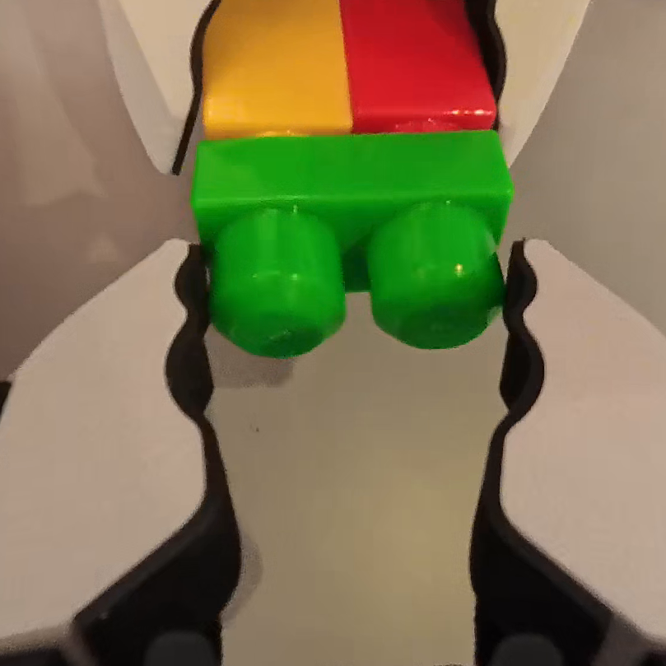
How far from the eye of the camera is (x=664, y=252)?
0.905 feet

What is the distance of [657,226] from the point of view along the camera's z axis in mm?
276

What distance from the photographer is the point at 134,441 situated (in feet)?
0.27

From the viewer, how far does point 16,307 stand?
23.8 cm

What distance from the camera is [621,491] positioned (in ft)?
0.24

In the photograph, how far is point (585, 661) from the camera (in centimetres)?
6.7

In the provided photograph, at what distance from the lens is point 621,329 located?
99 millimetres
